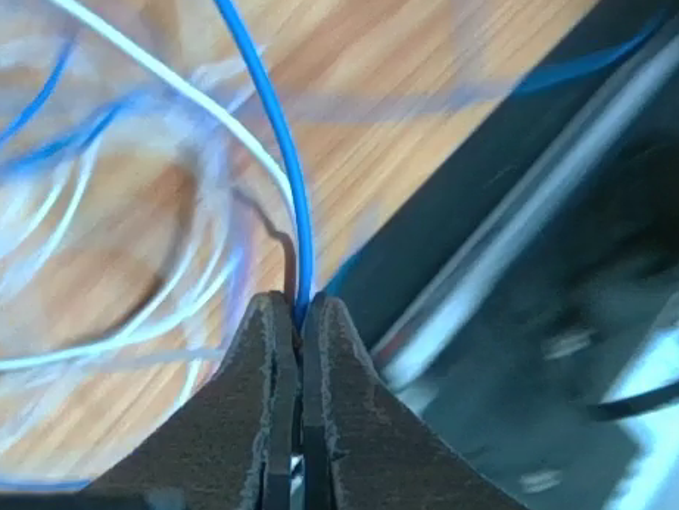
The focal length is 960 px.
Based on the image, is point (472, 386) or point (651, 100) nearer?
point (472, 386)

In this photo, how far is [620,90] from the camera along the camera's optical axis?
436mm

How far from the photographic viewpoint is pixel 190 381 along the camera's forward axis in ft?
1.037

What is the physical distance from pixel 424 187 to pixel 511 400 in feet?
0.296

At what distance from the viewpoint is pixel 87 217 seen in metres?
0.300

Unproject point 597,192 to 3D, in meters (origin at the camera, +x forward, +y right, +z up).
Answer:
(0.416, 0.111, 0.028)

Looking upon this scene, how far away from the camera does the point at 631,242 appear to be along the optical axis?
415mm

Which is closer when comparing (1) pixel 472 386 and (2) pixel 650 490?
(1) pixel 472 386

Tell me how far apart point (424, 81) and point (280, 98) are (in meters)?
0.067

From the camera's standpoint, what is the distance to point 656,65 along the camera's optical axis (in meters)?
0.448

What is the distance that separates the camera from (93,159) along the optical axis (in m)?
0.303

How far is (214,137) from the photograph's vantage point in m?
0.326

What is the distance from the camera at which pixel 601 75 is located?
1.424 ft

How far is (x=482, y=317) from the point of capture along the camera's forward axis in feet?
1.246

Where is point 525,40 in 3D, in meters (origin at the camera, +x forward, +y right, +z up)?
(0.410, 0.079, 0.093)

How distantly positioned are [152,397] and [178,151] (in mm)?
81

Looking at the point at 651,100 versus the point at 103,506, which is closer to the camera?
the point at 103,506

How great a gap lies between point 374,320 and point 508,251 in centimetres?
6.8

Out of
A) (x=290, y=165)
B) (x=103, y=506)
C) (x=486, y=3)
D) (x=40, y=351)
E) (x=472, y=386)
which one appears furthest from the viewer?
(x=486, y=3)

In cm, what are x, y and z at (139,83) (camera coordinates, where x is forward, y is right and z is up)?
(31.3, -6.7, 5.7)

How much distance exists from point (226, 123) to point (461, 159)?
0.354 ft

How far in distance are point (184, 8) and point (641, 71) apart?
0.226 metres

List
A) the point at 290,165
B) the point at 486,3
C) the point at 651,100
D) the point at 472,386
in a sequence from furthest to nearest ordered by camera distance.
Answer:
the point at 651,100, the point at 486,3, the point at 472,386, the point at 290,165
